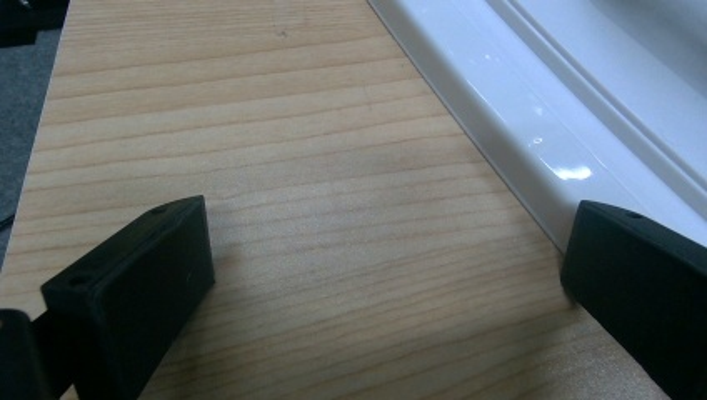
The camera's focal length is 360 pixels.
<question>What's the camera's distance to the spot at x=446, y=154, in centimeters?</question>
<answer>12 centimeters</answer>
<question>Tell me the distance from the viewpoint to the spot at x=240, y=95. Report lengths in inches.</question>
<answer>5 inches</answer>
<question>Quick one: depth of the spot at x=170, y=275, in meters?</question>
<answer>0.07 meters</answer>
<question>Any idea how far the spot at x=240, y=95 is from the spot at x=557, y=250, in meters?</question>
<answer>0.11 meters</answer>
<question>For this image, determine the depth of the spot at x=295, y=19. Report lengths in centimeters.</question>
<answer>14 centimeters</answer>
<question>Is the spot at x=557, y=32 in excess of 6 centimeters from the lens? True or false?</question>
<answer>true</answer>
